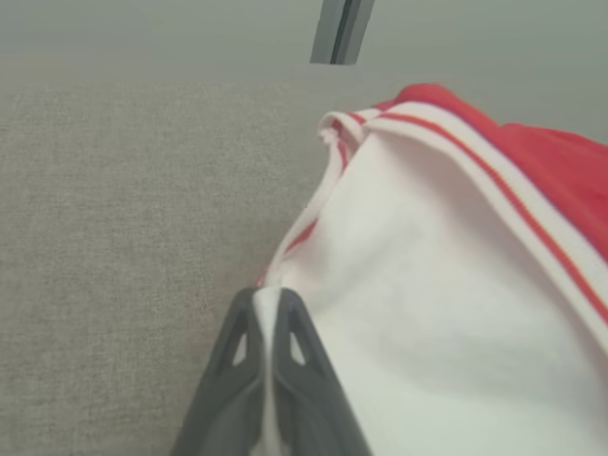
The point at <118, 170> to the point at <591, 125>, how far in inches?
12.9 inches
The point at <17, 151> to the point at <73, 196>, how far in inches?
1.7 inches
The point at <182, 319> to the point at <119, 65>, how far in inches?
8.1 inches
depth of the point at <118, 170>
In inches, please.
8.0 inches
